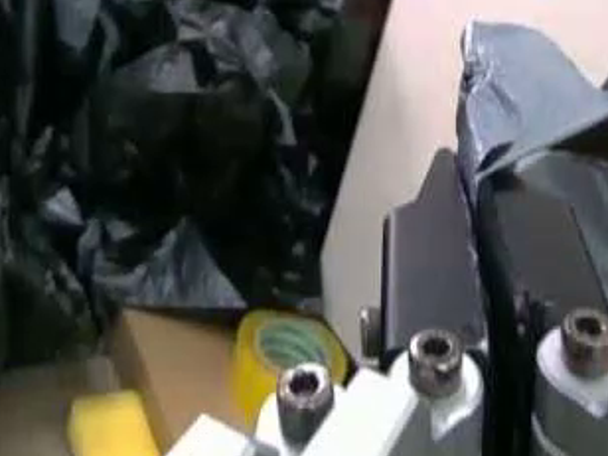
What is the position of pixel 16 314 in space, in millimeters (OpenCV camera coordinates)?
(-256, 57, 624)

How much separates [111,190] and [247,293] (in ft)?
0.572

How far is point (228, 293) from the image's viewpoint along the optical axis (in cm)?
74.3

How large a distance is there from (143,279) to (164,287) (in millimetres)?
24

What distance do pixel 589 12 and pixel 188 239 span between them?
1.539ft

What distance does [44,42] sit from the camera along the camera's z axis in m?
0.766

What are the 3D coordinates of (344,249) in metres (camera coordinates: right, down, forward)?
(0.054, 0.020, 0.826)

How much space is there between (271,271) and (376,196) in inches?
5.70

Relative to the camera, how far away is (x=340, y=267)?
2.715ft

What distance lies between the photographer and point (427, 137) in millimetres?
712

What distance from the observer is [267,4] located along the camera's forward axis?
2.508ft

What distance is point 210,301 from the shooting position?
2.431 ft

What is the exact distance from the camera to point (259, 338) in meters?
0.705

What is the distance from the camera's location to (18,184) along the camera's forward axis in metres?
0.727
